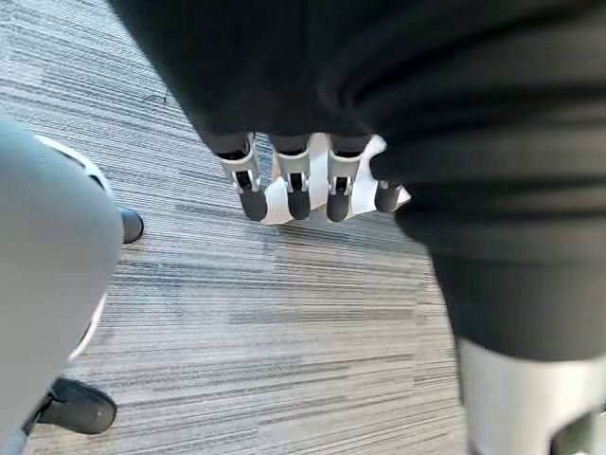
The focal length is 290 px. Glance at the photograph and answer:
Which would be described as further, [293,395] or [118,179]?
[293,395]

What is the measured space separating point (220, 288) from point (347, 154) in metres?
0.55

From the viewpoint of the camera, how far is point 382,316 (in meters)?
0.87

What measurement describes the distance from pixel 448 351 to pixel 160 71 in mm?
1239

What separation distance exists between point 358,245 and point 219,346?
17.10 inches

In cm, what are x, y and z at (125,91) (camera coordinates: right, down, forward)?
(-35.1, -27.4, 54.4)

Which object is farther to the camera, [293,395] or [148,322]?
[293,395]

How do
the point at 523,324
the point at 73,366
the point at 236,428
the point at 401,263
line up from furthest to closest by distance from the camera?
1. the point at 401,263
2. the point at 236,428
3. the point at 73,366
4. the point at 523,324

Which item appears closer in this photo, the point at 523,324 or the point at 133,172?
the point at 523,324

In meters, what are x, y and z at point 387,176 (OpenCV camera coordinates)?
(0.019, -0.015, 0.070)

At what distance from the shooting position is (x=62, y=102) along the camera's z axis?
496 millimetres

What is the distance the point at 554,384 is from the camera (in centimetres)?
6.1

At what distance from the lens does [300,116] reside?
0.08 meters

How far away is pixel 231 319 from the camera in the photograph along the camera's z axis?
63.4 centimetres

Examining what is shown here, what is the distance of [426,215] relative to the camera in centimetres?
6.6

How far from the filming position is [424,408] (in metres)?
1.02

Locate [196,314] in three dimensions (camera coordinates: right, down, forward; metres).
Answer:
(-0.237, 0.161, 0.594)

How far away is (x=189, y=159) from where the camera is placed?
1.928ft

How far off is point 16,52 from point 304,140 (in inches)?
25.15

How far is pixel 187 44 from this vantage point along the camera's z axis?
0.201 ft

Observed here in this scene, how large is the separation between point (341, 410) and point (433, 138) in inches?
35.76

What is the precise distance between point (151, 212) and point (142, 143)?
0.442ft

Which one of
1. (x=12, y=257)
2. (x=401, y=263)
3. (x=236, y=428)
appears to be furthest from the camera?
(x=401, y=263)
